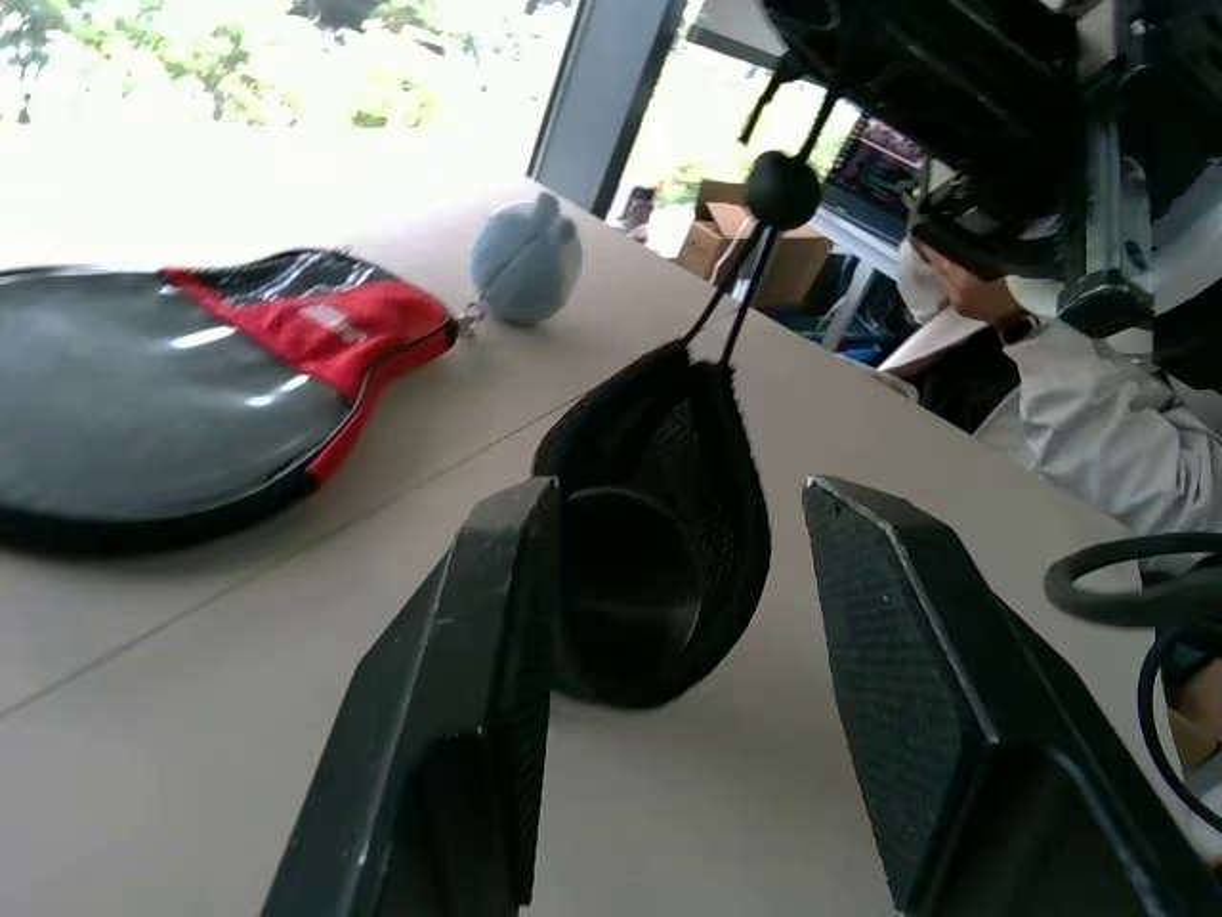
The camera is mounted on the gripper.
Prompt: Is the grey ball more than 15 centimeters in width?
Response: no

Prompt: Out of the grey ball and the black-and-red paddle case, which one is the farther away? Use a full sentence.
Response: From the camera's viewpoint, the farther of the grey ball and the black-and-red paddle case is the grey ball.

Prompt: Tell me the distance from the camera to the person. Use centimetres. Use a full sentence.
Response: The distance from the camera to the person is 74 centimeters.

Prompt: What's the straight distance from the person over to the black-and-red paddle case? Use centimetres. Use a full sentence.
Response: The 3D distance between the person and the black-and-red paddle case comes to 78 centimeters.

